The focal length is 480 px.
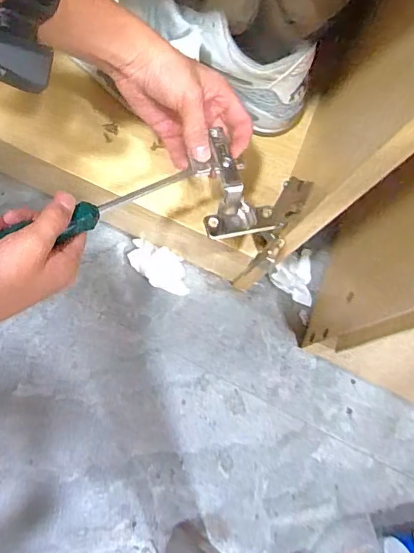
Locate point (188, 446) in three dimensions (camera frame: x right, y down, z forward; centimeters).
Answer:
(-2.8, 18.0, 55.2)

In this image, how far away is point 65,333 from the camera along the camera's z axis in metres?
0.550

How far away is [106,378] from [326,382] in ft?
0.829

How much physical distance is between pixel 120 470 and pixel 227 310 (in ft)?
0.715

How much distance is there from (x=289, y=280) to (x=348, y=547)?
0.273m

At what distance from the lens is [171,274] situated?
0.592m

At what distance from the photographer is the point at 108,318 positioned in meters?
0.567

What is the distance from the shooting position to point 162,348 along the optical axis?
0.573 meters

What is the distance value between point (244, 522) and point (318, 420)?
136mm

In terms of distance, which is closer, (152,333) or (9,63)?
(9,63)

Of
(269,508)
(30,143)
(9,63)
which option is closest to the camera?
(9,63)

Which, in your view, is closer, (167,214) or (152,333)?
(167,214)

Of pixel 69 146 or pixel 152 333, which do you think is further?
pixel 152 333

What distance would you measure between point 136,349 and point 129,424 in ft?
0.264

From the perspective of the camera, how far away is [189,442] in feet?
1.816

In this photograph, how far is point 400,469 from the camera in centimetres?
60.5

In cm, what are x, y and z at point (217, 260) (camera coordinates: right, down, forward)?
(0.7, -2.1, 57.5)

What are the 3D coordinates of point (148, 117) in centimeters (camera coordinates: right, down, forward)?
(-5.6, -14.9, 42.9)

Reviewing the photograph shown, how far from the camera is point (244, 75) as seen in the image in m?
0.498

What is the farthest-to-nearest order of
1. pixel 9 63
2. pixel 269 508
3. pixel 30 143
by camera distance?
1. pixel 269 508
2. pixel 30 143
3. pixel 9 63

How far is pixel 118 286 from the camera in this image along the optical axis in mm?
579

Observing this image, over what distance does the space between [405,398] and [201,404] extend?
0.758 ft

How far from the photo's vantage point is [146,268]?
1.931 feet
